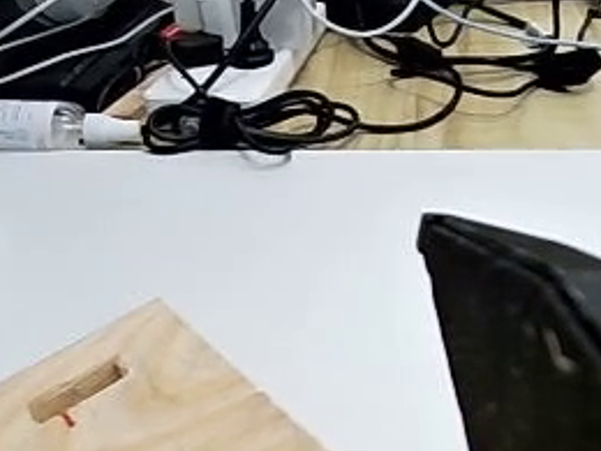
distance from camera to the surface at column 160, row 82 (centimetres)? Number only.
51.1
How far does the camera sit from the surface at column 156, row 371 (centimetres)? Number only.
26.0
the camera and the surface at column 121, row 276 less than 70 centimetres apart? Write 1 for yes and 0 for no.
1
